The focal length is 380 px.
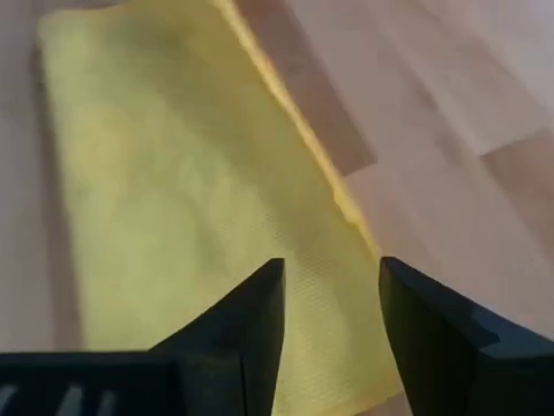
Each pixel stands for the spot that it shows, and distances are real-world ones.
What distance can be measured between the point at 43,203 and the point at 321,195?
0.529ft

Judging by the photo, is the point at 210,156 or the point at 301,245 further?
the point at 210,156

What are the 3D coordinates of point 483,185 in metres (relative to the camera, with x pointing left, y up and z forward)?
(-0.096, 0.010, 0.170)

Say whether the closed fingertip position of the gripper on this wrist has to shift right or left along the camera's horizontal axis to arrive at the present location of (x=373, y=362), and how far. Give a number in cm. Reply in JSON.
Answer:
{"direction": "right", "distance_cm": 2.2}

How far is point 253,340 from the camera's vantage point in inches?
2.57

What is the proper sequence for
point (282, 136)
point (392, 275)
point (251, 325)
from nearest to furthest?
1. point (251, 325)
2. point (392, 275)
3. point (282, 136)

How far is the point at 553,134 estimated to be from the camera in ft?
0.564

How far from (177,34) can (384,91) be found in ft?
0.466

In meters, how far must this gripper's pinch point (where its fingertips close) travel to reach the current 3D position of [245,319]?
0.045

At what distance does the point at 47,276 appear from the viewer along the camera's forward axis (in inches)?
7.95

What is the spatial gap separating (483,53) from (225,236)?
0.171 metres

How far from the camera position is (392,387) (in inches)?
5.69

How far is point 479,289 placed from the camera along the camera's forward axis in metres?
0.152

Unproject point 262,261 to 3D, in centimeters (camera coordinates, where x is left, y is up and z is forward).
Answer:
(0.7, -2.5, 17.8)

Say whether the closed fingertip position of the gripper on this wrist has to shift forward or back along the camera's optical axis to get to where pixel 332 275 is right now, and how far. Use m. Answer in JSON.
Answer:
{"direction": "forward", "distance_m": 0.060}

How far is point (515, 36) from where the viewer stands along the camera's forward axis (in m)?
0.199

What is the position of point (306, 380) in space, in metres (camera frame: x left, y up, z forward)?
(-0.012, -0.071, 0.152)

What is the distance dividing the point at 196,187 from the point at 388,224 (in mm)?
100

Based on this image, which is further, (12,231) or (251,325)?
(12,231)

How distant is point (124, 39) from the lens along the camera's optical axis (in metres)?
0.254

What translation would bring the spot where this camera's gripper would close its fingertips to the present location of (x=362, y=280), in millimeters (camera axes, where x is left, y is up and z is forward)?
(-21, -13, 56)

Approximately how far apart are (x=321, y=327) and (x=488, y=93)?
147 millimetres

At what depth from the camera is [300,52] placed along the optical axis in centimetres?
22.8

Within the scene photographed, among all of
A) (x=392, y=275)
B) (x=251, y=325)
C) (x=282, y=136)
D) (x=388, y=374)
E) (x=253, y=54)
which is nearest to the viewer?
(x=251, y=325)

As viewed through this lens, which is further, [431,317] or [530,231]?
[530,231]

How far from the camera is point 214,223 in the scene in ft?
0.629

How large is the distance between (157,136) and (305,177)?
0.091 meters
